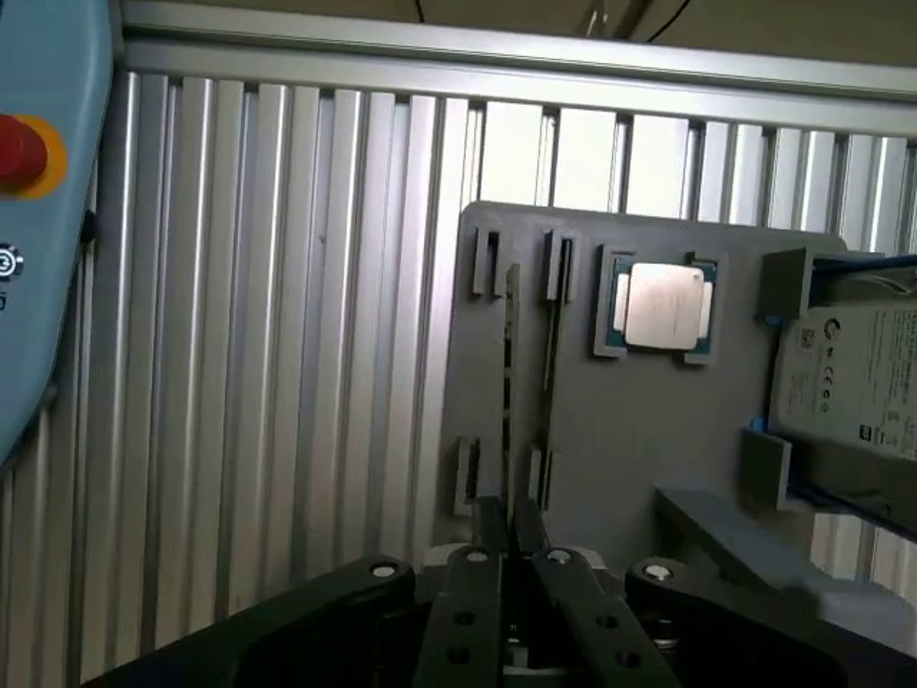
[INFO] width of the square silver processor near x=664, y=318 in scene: 40 mm
